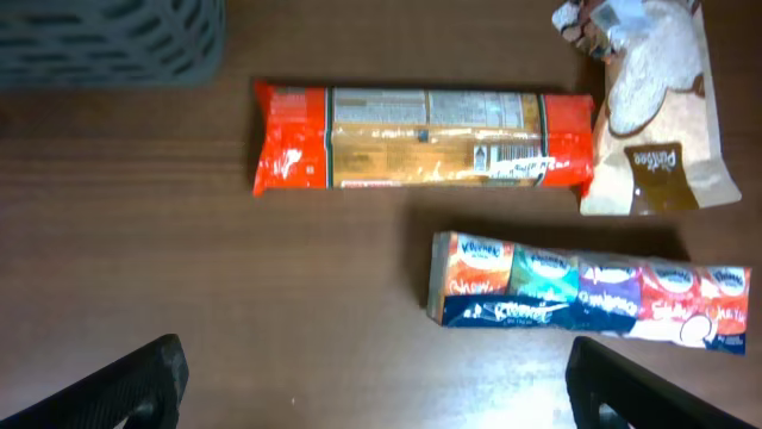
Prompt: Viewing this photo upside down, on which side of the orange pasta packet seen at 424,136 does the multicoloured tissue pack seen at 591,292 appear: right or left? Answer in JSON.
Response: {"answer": "left"}

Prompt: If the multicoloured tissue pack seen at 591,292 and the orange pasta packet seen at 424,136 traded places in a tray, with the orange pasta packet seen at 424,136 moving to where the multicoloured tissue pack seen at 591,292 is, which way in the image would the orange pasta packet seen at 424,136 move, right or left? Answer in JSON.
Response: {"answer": "right"}

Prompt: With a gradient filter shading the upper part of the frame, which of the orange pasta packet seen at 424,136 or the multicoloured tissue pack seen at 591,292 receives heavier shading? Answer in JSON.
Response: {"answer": "the orange pasta packet"}

